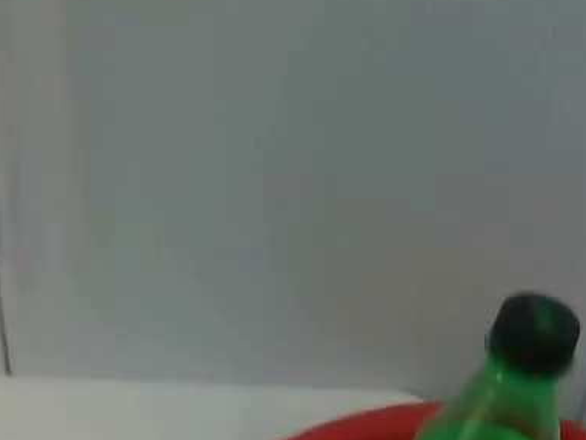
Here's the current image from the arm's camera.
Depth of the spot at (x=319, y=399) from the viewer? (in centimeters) 61.1
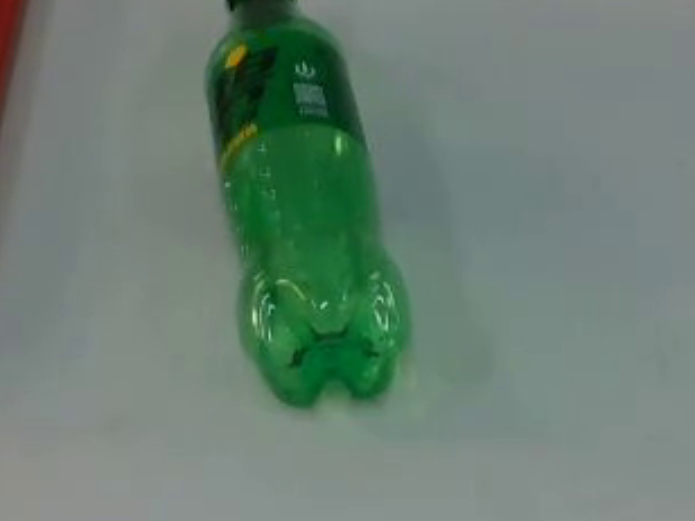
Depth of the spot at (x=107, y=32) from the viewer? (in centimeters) 67.3
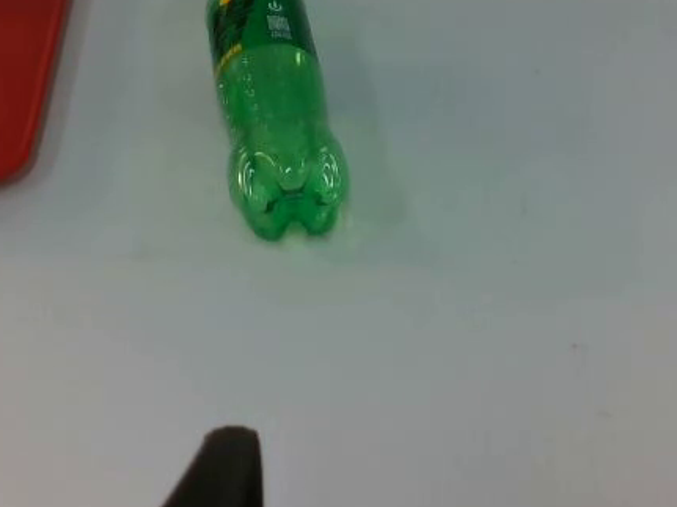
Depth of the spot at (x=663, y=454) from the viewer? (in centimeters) 42.8
